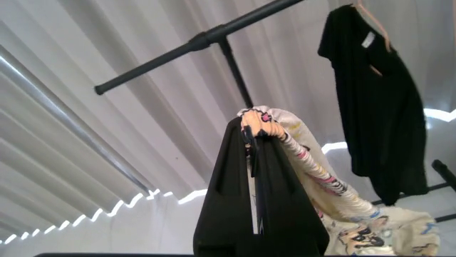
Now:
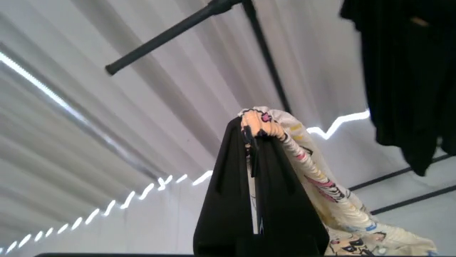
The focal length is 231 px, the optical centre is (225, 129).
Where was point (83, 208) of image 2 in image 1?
[71, 212]
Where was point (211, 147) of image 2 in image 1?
[199, 166]
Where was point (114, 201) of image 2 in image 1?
[101, 209]
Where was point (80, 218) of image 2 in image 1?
[67, 221]
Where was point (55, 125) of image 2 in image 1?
[53, 130]
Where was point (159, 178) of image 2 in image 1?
[149, 190]
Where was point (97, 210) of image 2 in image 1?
[84, 215]
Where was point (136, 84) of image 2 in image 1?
[131, 99]
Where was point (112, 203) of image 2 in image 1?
[100, 211]
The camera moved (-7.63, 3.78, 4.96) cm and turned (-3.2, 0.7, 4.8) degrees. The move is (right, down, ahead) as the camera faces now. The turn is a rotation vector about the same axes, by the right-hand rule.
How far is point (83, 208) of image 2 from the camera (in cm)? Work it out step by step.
In image 1: (71, 212)
Lens distortion: small
Corrected for the turn = (71, 212) rotated by (3.2, -0.7, -4.8) degrees = (77, 211)
Disparity in x = 77 − 83 = -6 px, too small to triangulate
Depth by eye ≈ 186.5 cm
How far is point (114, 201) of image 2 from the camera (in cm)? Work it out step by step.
In image 1: (101, 209)
Lens distortion: small
Corrected for the turn = (101, 209) rotated by (3.2, -0.7, -4.8) degrees = (106, 205)
Disparity in x = 106 − 114 = -8 px, too small to triangulate
Depth by eye ≈ 185.0 cm
